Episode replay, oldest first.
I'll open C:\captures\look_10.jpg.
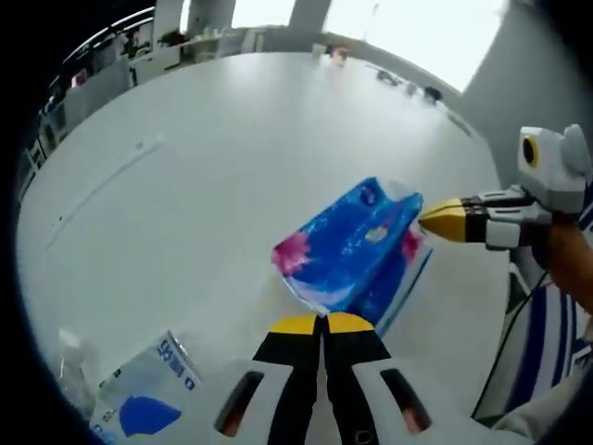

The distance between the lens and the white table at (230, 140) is 23.5 cm.
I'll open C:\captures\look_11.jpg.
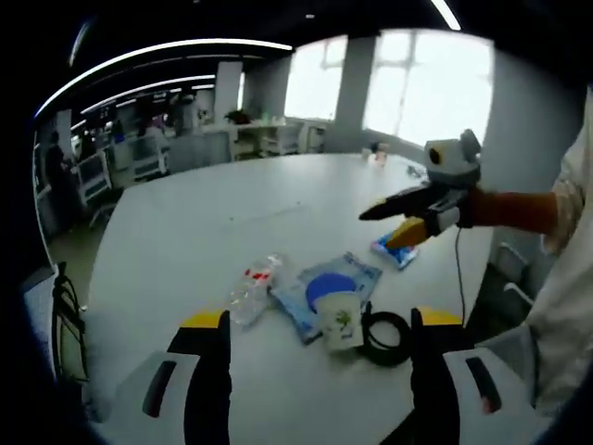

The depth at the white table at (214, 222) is 50.6 cm.
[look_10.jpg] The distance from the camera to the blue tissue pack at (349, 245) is 15.6 cm.
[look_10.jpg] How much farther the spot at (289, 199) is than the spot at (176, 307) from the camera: 8.1 cm.
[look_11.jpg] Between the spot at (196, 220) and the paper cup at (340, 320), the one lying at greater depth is the spot at (196, 220).
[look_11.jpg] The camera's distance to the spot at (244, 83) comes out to 439.8 cm.
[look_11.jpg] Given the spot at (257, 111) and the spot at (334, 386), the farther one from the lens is the spot at (257, 111).
